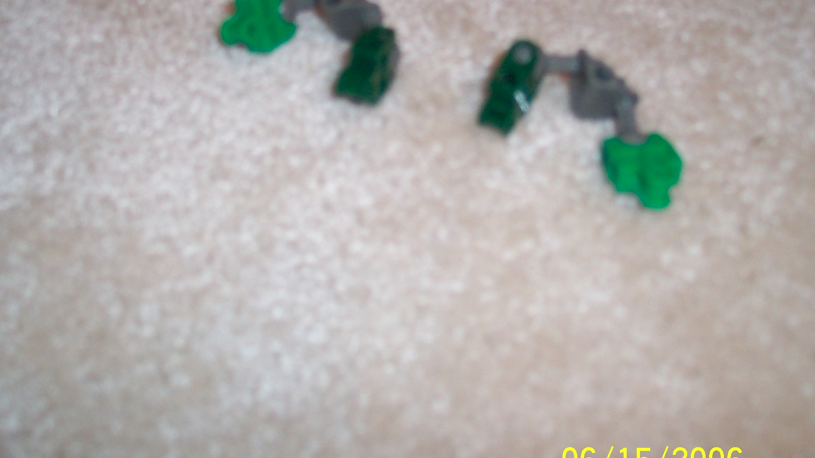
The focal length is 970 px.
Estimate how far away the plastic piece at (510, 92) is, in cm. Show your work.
Endpoints: (532, 41), (495, 127)
Real size ≈ 3.5 cm
Size in the image = √((532 - 495)² + (127 - 41)²) = 94 px
Distance from the camera = focal length · real size / size in the image = 970 · 3.5 / 94 = 36.1 cm
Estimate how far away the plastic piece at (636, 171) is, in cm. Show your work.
Endpoints: (602, 161), (681, 161)
Real size ≈ 2.8 cm
Size in the image = 681 - 602 = 79 px
Distance from the camera = focal length · real size / size in the image = 970 · 2.8 / 79 = 34.4 cm
